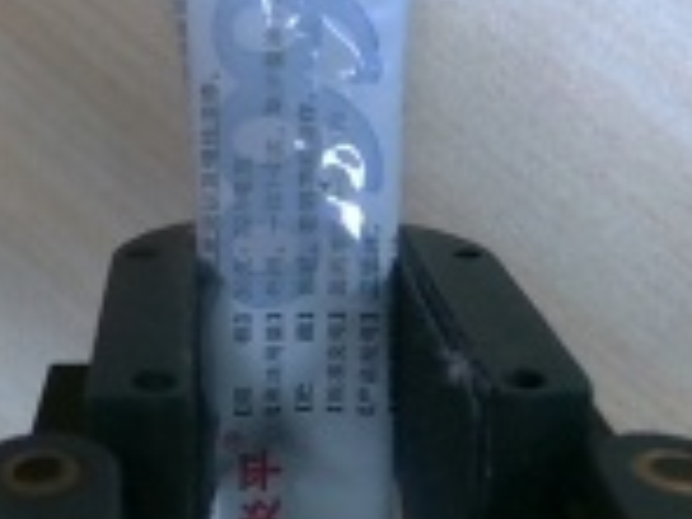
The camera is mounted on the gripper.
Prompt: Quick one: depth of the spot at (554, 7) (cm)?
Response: 12.2 centimeters

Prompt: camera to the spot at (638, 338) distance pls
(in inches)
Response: 5.0 inches

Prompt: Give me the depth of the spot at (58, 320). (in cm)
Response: 12.9 centimeters

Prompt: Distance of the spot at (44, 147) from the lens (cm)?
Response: 12.5 centimeters

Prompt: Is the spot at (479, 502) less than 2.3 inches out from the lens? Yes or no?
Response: No

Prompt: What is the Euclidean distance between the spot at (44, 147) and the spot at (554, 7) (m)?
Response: 0.064 meters

